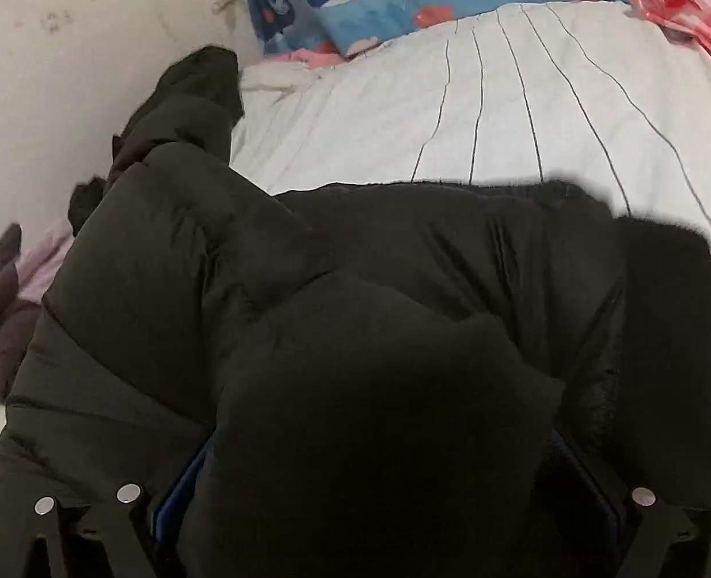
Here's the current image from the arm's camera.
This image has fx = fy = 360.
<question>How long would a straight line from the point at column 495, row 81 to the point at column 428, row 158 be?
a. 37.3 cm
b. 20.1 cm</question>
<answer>b</answer>
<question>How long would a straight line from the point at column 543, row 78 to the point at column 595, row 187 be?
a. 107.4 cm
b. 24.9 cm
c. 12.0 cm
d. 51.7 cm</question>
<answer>b</answer>
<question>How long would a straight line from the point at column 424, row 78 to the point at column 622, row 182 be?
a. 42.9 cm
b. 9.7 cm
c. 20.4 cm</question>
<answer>a</answer>
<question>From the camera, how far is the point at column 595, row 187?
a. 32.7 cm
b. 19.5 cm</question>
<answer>b</answer>
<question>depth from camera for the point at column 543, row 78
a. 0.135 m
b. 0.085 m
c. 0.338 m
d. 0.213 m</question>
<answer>c</answer>
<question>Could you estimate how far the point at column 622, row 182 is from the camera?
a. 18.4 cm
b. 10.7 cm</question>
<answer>a</answer>
